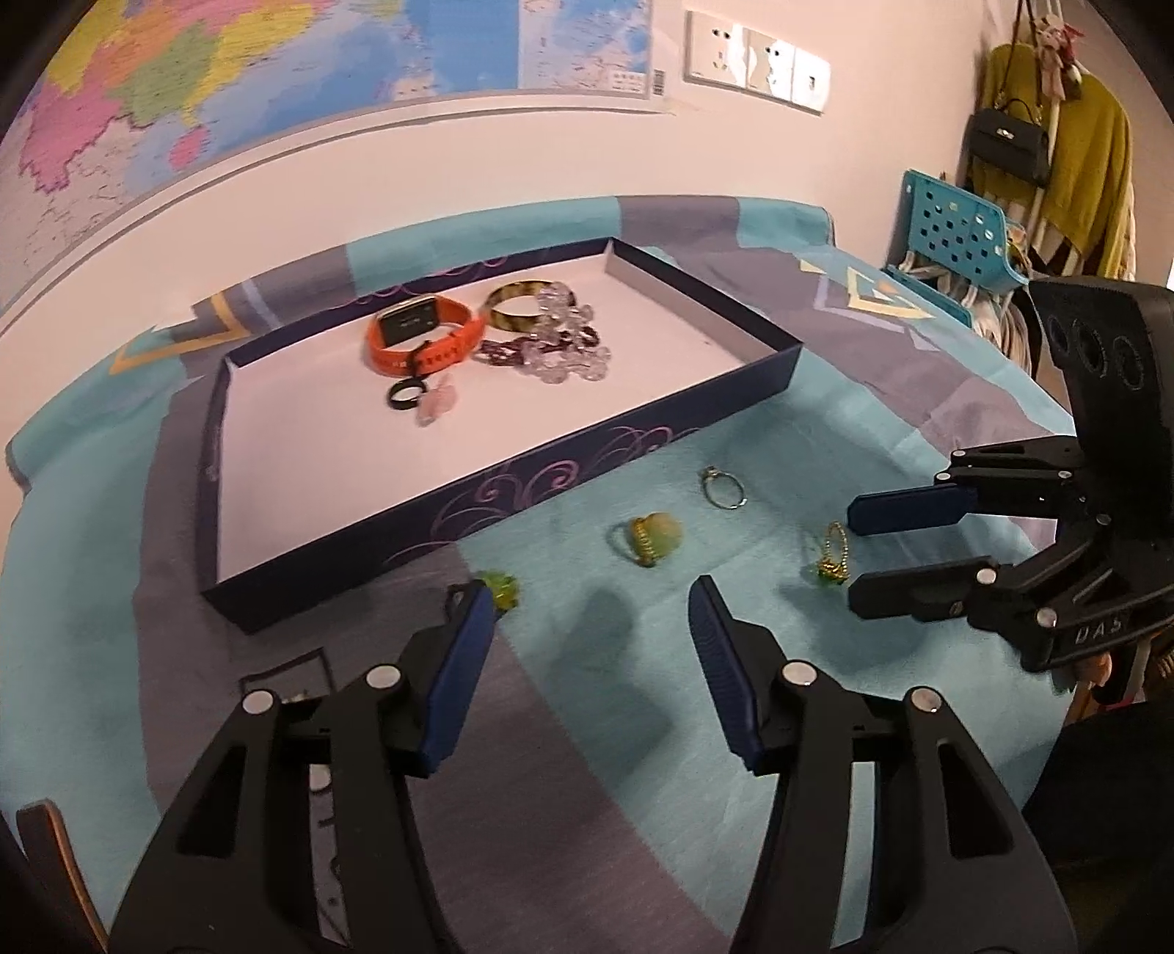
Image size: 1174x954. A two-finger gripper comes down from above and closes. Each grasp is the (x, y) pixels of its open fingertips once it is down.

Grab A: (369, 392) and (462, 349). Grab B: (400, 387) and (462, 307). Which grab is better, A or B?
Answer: B

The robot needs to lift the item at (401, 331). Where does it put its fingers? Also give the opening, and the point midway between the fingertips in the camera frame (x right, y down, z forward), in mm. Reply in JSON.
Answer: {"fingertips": [[364, 345], [486, 346]], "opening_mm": 82, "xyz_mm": [-99, -75, 245]}

